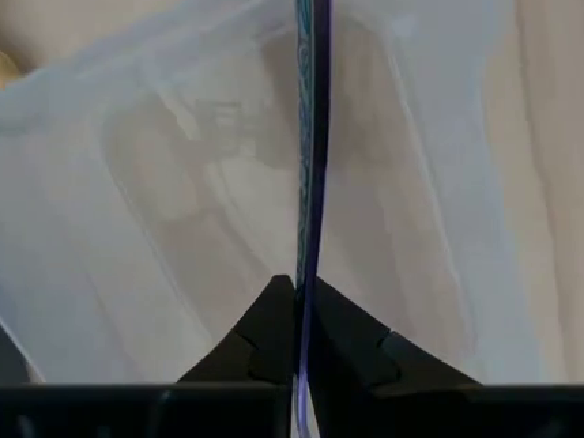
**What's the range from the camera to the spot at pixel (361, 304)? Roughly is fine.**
It's 202mm away.

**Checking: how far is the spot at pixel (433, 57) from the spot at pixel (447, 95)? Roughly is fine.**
Close to 15mm.

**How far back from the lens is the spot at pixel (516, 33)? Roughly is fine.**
160mm.

